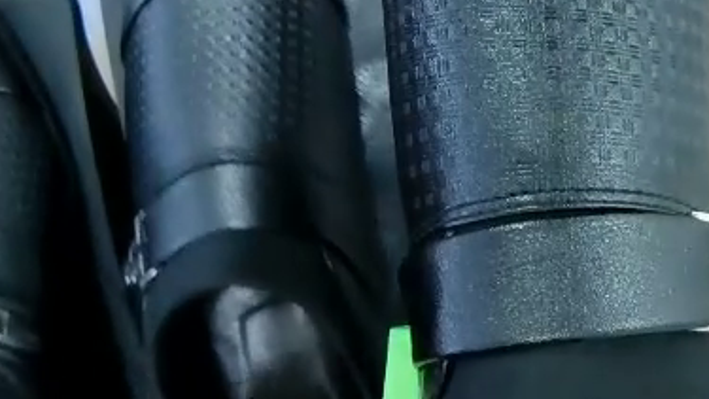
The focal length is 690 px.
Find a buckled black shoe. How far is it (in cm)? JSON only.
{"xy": [258, 278], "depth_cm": 16.9}
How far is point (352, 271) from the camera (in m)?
0.194
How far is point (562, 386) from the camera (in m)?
0.104
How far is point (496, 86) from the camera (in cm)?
11.3
